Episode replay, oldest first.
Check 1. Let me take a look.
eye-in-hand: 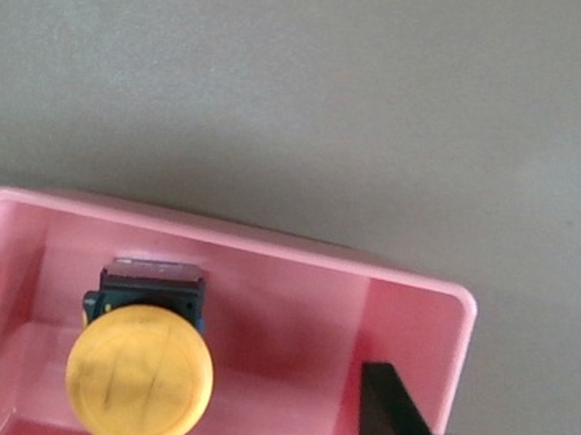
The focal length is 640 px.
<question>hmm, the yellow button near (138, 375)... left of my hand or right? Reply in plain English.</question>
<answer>The yellow button near (138, 375) lies to the gripper's left.</answer>
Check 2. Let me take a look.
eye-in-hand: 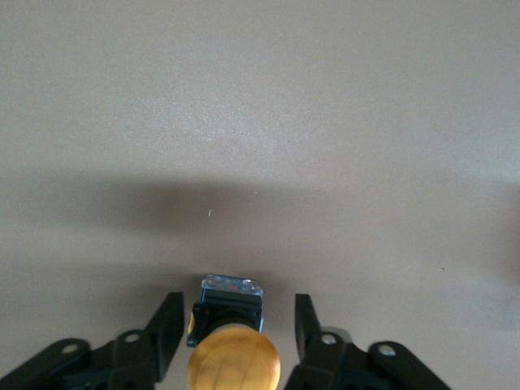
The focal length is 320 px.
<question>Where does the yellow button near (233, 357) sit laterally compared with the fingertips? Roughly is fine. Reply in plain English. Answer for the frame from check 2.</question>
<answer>Taken left-right from the claw, the yellow button near (233, 357) is located 1 mm to the left.</answer>
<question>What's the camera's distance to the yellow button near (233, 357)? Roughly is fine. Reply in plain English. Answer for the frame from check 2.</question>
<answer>Looking through the camera, the yellow button near (233, 357) is about 127 mm away.</answer>
